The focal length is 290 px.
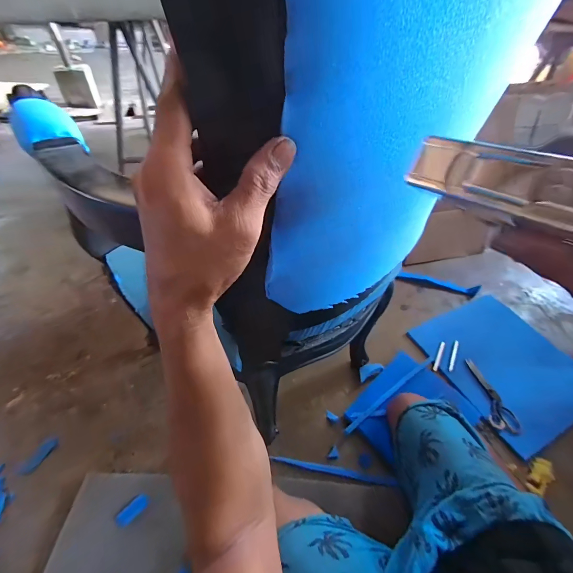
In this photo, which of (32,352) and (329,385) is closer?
(329,385)

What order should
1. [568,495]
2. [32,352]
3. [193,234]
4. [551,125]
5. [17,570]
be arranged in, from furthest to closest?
[551,125]
[32,352]
[568,495]
[17,570]
[193,234]

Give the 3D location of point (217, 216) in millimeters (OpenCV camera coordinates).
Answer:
(-39, -40, 165)

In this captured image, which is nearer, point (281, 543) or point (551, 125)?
point (281, 543)

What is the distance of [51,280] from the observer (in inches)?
48.58

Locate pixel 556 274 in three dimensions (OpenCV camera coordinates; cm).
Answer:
(13.3, -0.6, 14.2)

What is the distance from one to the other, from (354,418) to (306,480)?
21.0 centimetres

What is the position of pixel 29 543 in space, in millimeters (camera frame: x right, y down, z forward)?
(-534, 533, 609)

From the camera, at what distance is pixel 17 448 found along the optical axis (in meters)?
0.735

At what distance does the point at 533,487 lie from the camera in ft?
2.258

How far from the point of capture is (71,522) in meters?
0.602

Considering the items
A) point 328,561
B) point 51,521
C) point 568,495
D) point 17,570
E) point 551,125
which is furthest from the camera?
point 551,125

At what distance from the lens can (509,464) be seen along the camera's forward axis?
0.737 meters

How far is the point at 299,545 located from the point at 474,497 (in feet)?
0.999

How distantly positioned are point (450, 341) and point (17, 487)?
1231 millimetres

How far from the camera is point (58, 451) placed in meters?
0.731

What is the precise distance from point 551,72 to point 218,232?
7.087ft

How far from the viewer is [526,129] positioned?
3.939 feet

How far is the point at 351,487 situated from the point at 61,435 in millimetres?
736

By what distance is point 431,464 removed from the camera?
581mm

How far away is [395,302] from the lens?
3.623 ft

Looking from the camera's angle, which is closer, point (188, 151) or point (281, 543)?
point (188, 151)

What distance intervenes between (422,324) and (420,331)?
0.089ft
